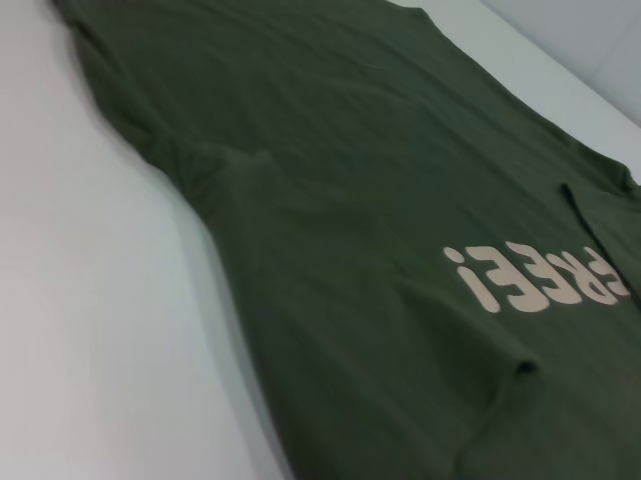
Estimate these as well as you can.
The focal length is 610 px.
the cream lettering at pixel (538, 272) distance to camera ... 39 centimeters
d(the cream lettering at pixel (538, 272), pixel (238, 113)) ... 21 centimeters
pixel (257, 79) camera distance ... 43 centimeters
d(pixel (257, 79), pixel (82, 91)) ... 14 centimeters
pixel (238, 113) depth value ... 38 centimeters
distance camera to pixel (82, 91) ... 32 centimeters
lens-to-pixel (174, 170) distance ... 30 centimeters
